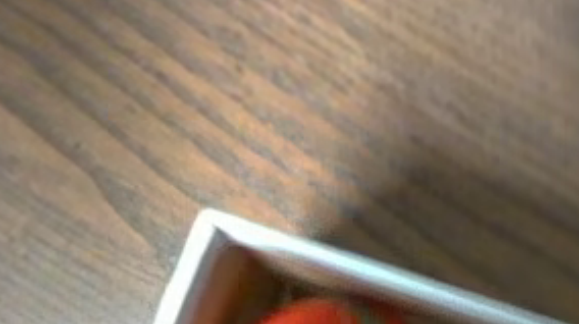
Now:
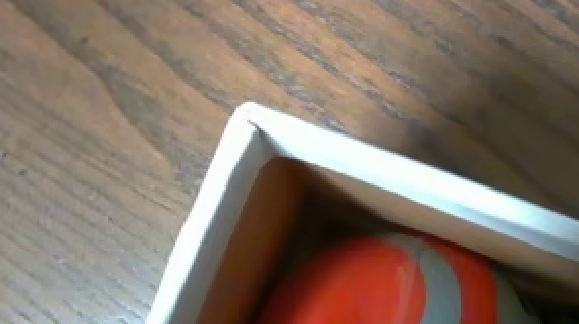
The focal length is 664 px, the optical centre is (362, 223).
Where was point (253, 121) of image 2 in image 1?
[214, 223]
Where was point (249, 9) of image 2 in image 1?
[212, 118]
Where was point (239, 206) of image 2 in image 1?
[205, 276]
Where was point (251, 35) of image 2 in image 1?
[214, 139]
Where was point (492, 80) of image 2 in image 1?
[408, 169]
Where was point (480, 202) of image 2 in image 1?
[365, 267]
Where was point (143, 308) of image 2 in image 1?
out of view
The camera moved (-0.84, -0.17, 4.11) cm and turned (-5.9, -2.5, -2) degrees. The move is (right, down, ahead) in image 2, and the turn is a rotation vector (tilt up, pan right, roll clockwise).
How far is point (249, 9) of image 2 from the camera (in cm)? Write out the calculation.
Same point in image 1: (212, 118)
Lens distortion: small
With the camera's turn undone = (212, 118) rotated by (5.9, 2.5, 2) degrees = (244, 43)
Parallax in y = 43 - 9 = 34 px
Pixels from centre = 43 - 223 = -180 px
Depth = (focal length * move down - pixels from centre * move ahead) / parallax = (664 * (-0.17) - (-180) * 4.11) / 34 = (-112.88 - (-739.8)) / 34 = 626.92 / 34 = 18.4 cm
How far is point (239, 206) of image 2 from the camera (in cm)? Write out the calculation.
Same point in image 1: (205, 276)
Lens distortion: small
With the camera's turn undone = (205, 276) rotated by (5.9, 2.5, 2) degrees = (235, 202)
Parallax in x = 235 - 239 = -4 px, too small to triangulate
Depth ~ 8.2 cm
